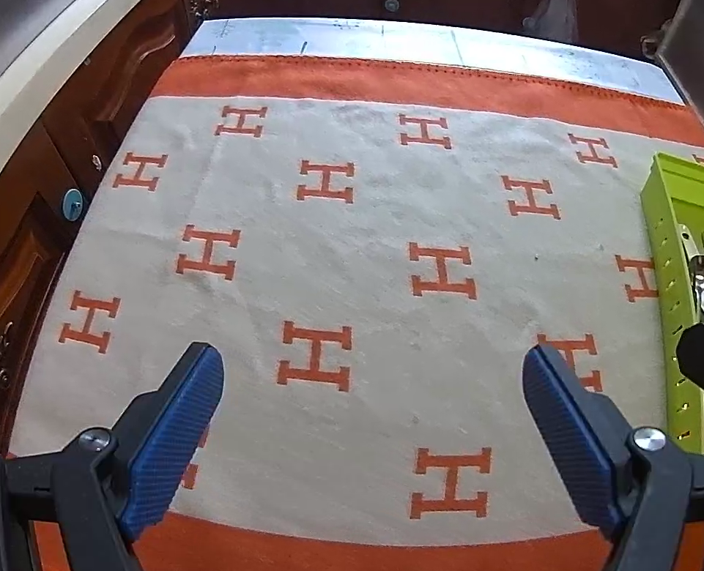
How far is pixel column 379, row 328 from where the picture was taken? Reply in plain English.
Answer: The estimated depth of pixel column 379, row 328 from the camera is 12.0 in.
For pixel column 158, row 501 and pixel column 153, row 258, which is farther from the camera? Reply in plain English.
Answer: In this photo, of pixel column 158, row 501 and pixel column 153, row 258, the more distant one is pixel column 153, row 258.
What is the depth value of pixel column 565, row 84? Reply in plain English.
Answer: From the viewpoint of this photo, pixel column 565, row 84 is 17.4 in away.
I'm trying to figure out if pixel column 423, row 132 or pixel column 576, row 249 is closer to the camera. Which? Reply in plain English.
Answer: Measured from the camera, the closer of pixel column 423, row 132 and pixel column 576, row 249 is pixel column 576, row 249.
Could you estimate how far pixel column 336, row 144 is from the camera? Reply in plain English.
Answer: Relative to the camera, pixel column 336, row 144 sits at a depth of 15.3 in.
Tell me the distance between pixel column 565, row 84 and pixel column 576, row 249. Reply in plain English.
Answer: Pixel column 576, row 249 lies at a distance from pixel column 565, row 84 of about 9.3 in.
